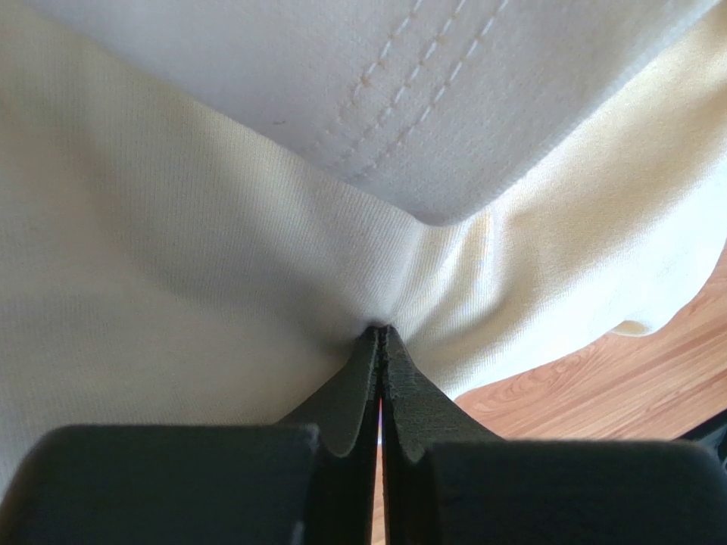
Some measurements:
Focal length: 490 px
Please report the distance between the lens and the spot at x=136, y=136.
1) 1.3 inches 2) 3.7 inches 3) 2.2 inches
2) 3.7 inches
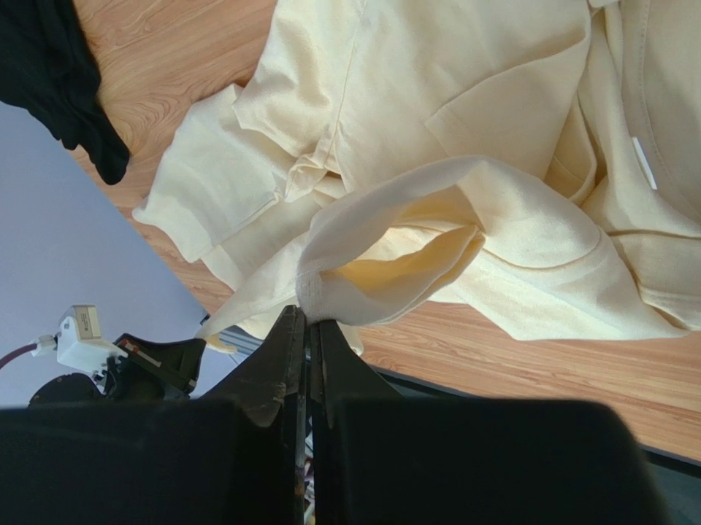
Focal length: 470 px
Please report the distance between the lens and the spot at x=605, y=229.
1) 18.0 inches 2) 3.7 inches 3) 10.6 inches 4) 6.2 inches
3) 10.6 inches
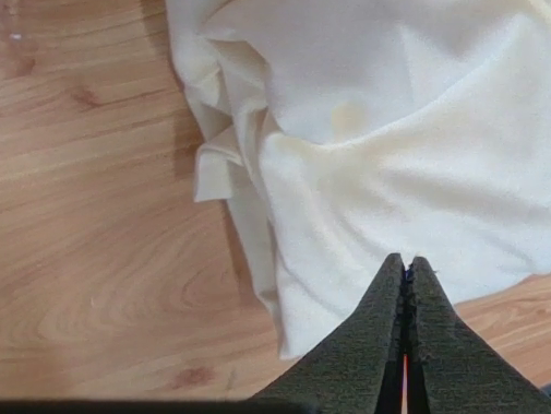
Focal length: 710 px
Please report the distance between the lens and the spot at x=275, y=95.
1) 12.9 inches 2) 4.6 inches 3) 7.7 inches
3) 7.7 inches
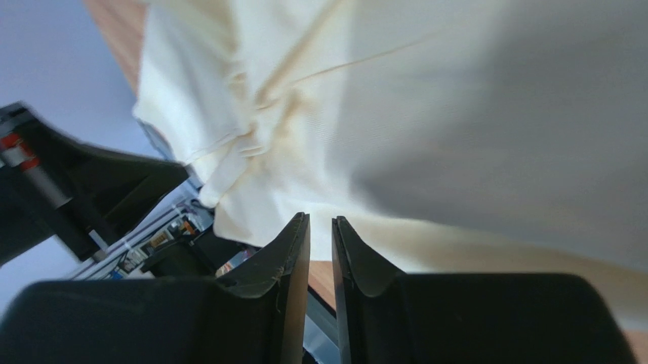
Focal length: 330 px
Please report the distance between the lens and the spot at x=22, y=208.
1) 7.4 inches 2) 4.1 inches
1) 7.4 inches
